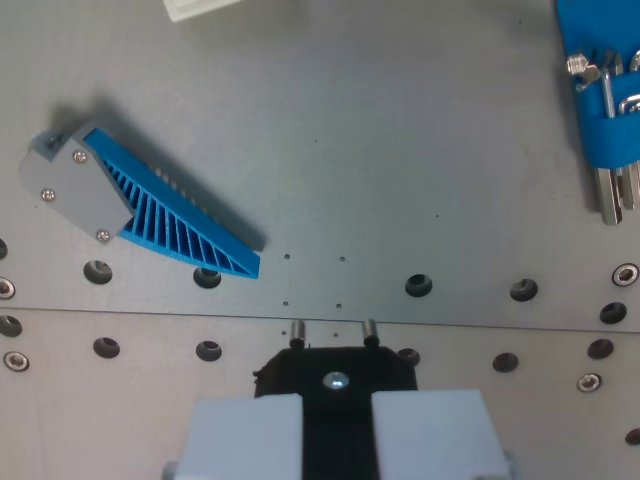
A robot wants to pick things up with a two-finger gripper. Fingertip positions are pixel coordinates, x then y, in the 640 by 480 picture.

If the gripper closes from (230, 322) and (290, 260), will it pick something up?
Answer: No

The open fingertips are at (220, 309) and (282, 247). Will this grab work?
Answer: No

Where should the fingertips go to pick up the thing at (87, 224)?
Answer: [[118, 242], [183, 173]]

